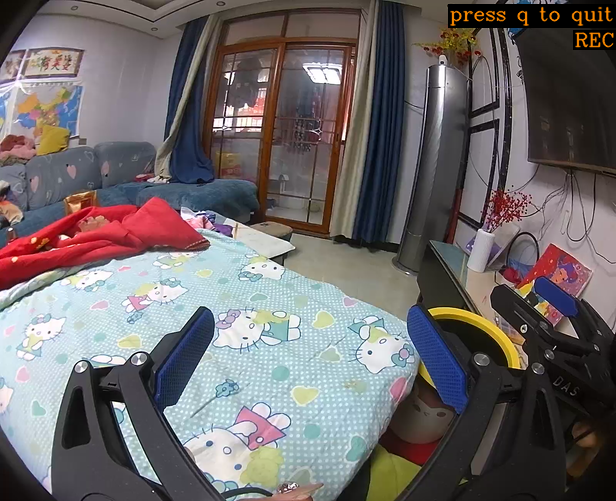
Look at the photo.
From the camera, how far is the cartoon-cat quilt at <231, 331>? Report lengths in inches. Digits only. 11.5
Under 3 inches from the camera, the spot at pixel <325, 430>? Nope
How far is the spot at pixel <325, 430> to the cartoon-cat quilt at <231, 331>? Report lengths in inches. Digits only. 7.1
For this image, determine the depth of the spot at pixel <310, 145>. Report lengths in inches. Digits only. 92.1
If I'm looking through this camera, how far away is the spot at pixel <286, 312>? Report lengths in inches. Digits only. 13.9
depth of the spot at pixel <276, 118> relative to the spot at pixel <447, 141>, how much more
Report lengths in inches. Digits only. 33.3
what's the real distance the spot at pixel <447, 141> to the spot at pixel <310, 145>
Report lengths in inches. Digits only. 54.4
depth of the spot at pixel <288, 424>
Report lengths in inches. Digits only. 6.9
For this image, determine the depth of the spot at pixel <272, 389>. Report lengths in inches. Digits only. 8.5
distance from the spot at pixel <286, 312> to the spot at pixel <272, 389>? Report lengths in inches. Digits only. 5.7
